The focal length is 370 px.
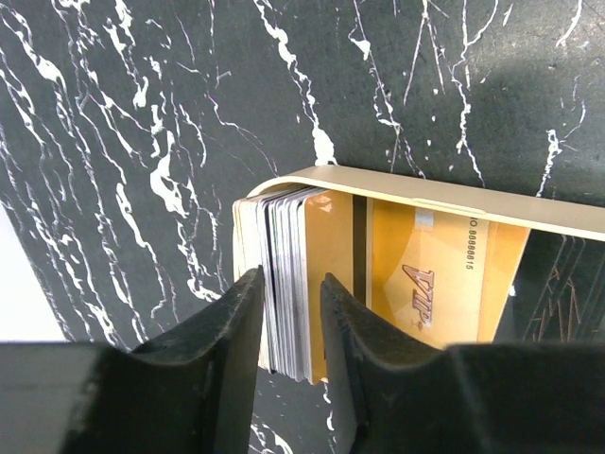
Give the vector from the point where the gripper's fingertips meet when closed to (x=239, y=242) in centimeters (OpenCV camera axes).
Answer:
(-2.1, -1.4, 0.3)

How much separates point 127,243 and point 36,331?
215mm

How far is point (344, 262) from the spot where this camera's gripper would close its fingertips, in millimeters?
25

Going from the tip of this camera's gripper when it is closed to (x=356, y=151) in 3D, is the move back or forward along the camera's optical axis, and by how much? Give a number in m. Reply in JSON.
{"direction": "forward", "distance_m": 0.035}

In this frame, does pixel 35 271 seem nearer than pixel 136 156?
No

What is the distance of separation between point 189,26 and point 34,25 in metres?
0.15

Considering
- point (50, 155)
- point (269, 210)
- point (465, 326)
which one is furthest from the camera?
point (50, 155)

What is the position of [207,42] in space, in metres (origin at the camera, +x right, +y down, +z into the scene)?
(-0.049, -0.105, 0.206)

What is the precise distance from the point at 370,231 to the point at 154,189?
16.9 cm

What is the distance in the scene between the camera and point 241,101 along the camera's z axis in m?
0.21

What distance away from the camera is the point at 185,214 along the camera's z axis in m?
0.26

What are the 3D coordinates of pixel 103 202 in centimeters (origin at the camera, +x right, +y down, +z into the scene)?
(-15.7, -2.2, 30.2)

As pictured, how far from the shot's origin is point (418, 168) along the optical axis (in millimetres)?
172

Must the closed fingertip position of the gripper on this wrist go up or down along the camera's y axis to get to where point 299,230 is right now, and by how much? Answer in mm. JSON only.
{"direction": "up", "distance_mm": 19}

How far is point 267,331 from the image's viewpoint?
0.533 ft

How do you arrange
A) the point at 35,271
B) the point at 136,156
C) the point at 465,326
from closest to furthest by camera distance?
the point at 465,326, the point at 136,156, the point at 35,271

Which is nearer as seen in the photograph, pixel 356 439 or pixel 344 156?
pixel 356 439

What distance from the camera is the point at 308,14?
0.572 ft

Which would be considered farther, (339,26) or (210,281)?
(210,281)

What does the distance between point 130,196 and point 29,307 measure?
0.24m

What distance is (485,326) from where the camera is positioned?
6.11 inches

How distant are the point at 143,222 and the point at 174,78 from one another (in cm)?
11.4

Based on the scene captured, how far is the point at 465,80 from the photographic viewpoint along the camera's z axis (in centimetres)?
15.2

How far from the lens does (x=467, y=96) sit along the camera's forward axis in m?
0.15

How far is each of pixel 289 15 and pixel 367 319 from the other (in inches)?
6.07

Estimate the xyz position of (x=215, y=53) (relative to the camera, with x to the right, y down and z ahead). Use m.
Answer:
(-0.045, -0.099, 0.206)

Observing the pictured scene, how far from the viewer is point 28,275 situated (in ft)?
1.35
